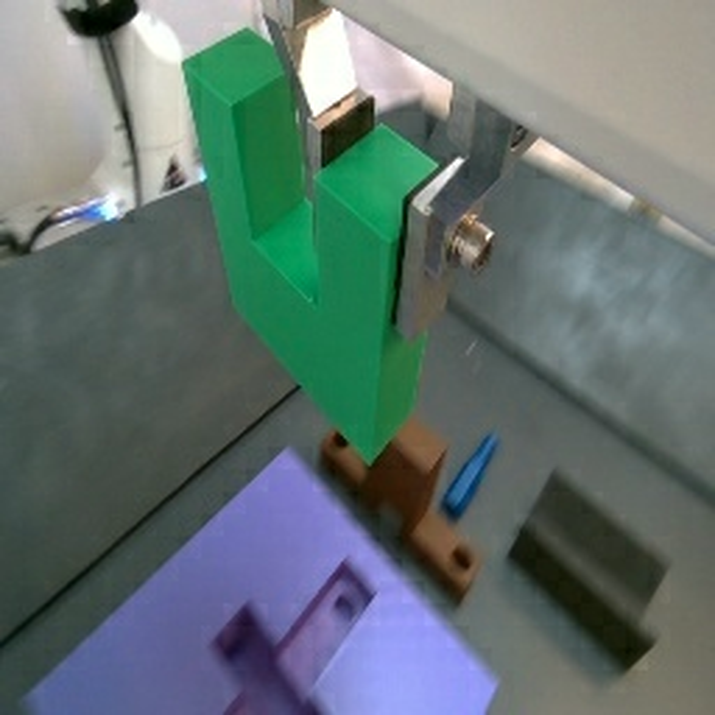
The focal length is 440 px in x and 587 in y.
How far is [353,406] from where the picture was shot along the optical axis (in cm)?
17.3

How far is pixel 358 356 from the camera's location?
15.3 cm

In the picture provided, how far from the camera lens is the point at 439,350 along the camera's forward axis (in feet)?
2.010

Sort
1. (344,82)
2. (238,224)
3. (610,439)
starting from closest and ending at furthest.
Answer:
1. (344,82)
2. (238,224)
3. (610,439)

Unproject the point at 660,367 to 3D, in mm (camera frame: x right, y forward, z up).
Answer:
(392, 545, -6)

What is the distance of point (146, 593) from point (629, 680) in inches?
16.24

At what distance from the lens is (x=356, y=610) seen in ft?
1.178

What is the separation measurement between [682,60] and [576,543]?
1.535ft

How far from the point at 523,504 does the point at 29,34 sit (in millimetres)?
879

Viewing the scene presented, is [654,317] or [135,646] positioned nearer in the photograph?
[135,646]

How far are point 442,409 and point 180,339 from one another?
314 millimetres

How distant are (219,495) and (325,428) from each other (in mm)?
132

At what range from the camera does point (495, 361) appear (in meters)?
0.613

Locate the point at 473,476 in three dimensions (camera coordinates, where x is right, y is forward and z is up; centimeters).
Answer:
(13.3, 46.9, -9.3)

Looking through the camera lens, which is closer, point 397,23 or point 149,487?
point 397,23

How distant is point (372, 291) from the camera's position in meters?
0.130

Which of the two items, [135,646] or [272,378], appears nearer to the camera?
[135,646]

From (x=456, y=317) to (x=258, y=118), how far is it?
0.544 m

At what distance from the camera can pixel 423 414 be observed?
1.774ft

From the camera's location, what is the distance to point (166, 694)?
0.293 metres

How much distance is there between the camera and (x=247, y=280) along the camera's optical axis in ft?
0.646

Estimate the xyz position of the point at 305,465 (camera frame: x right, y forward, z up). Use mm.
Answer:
(-47, 479, -86)

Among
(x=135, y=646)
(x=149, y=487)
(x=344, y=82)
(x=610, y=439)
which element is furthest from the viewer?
(x=610, y=439)
